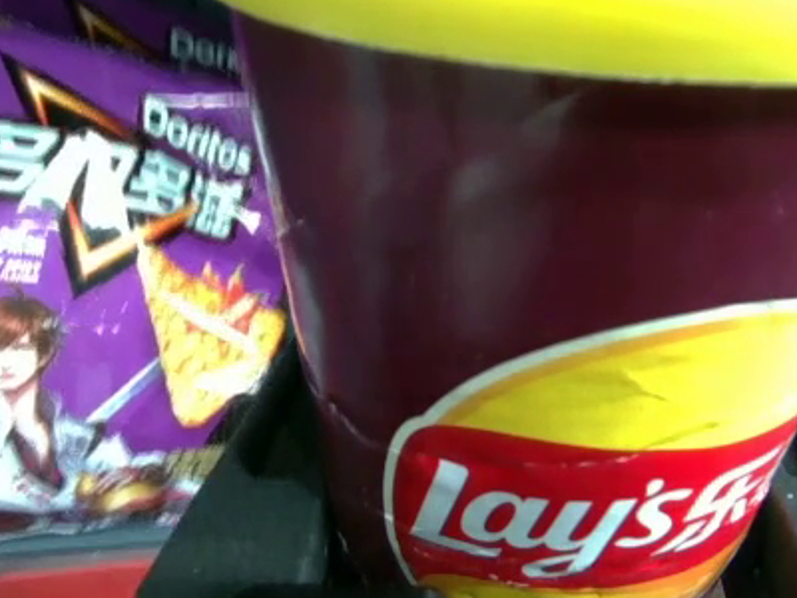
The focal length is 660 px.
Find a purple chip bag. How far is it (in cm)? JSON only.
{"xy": [84, 319], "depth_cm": 26.5}
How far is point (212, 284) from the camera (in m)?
0.298
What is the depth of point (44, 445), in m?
0.259
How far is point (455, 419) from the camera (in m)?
0.061
